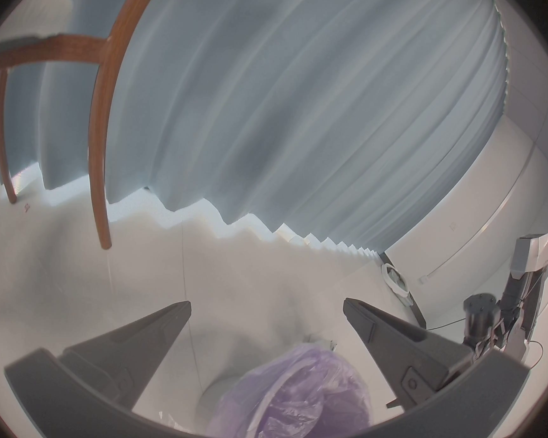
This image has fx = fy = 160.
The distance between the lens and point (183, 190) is 15.8 inches.
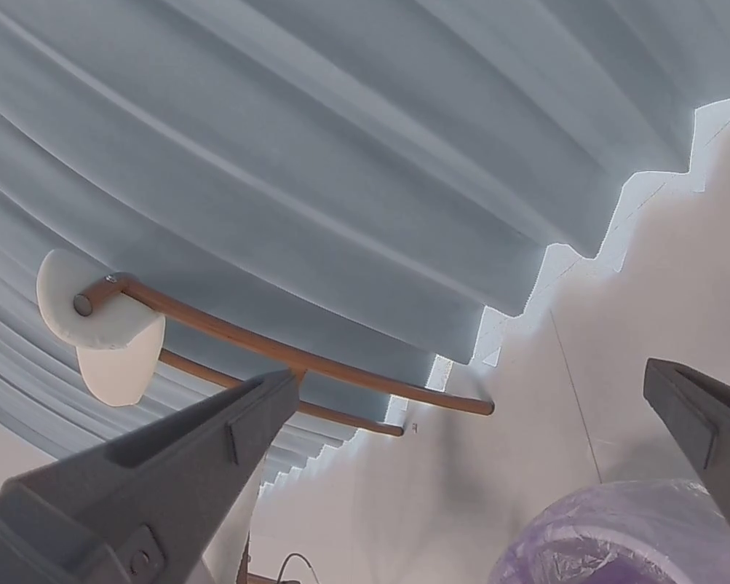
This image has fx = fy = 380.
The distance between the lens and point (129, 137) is 21.6 inches.
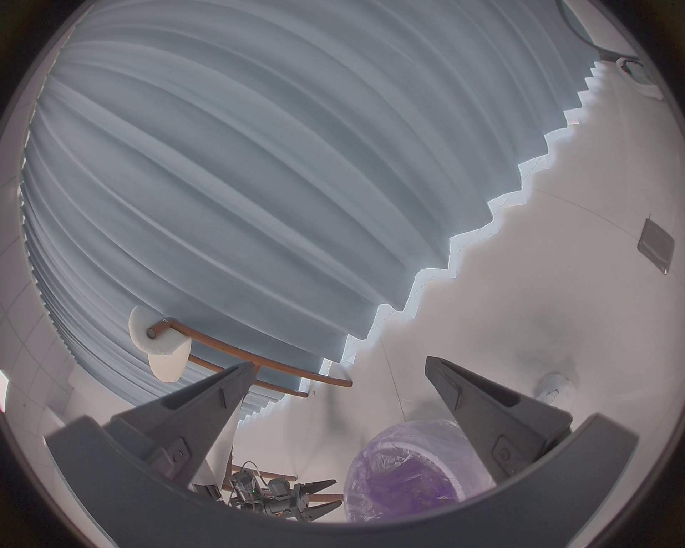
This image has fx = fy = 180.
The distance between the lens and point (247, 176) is 15.0 inches.
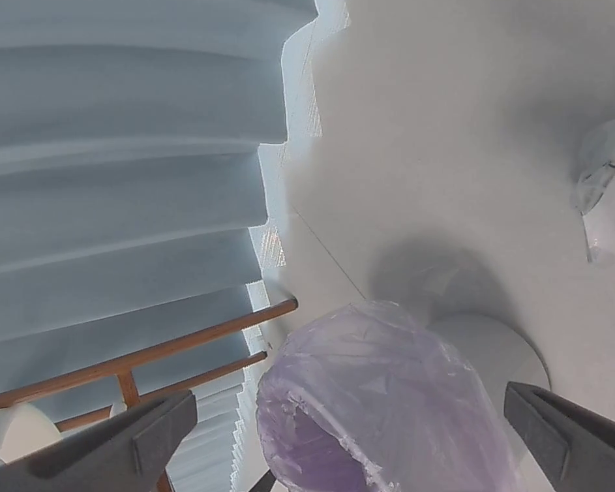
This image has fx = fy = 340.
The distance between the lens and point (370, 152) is 17.4 inches.
